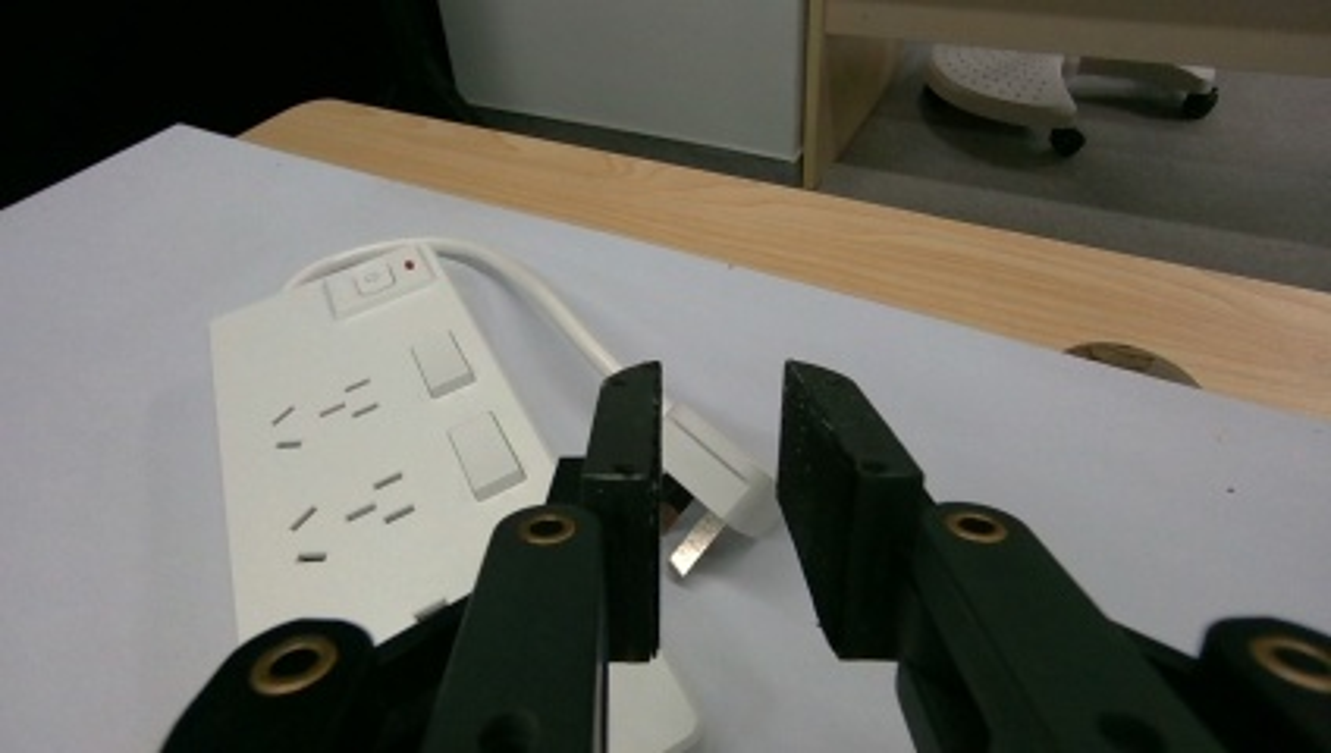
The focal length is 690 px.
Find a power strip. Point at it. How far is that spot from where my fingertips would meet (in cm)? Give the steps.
Where the fingertips would meet: at (718, 415), depth: about 11.2 cm
Power strip: at (384, 453), depth: about 19.4 cm
Ahead = object depth - fingertip depth = 19.4 - 11.2 = 8.2 cm
Right of the fingertips: about -8.9 cm
Down from the fingertips: about 1.6 cm
Distance = sqrt(ahead^2 + right^2 + down^2) = sqrt(8.2^2 + (-8.9)^2 + 1.6^2) = 12.2 cm
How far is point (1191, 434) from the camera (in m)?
0.201
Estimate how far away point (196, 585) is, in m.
0.199
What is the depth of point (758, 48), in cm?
128.3
